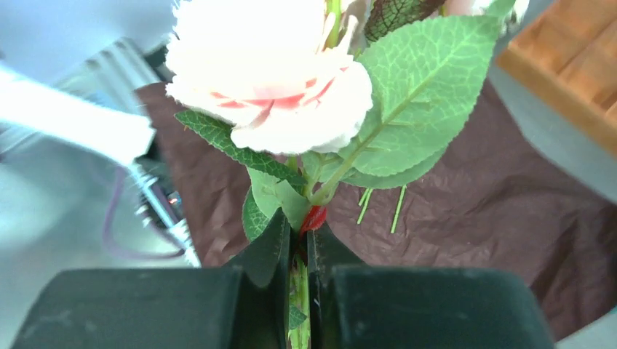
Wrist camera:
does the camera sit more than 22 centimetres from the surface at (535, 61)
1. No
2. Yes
2.
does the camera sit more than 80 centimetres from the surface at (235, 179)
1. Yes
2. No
2.
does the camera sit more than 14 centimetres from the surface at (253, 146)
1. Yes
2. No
2.
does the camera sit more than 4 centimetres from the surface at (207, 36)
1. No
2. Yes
2.
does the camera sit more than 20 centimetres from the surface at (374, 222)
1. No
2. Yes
2.
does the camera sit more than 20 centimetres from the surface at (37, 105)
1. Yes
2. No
1.
